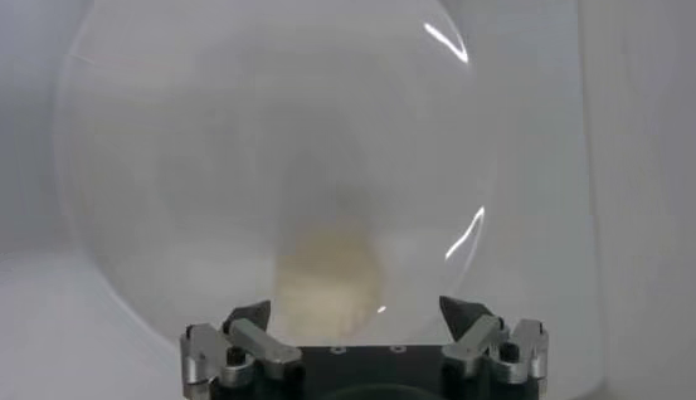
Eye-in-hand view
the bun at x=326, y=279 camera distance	31 cm
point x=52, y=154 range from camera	24 cm
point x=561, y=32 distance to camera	41 cm
